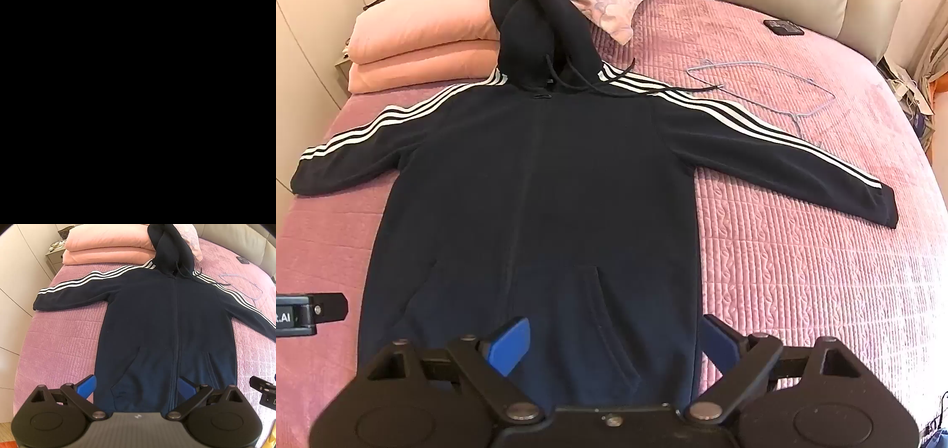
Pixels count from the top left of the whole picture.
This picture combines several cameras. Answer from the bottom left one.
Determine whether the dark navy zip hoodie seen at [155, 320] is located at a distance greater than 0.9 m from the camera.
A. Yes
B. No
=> B
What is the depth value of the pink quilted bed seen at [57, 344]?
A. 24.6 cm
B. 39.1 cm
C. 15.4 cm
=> B
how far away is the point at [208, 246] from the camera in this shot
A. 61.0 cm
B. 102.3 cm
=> A
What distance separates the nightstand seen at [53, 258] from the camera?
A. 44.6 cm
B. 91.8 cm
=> B
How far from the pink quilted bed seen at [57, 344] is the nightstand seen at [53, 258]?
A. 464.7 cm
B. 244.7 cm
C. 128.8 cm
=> C
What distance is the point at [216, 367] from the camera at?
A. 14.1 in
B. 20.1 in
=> A
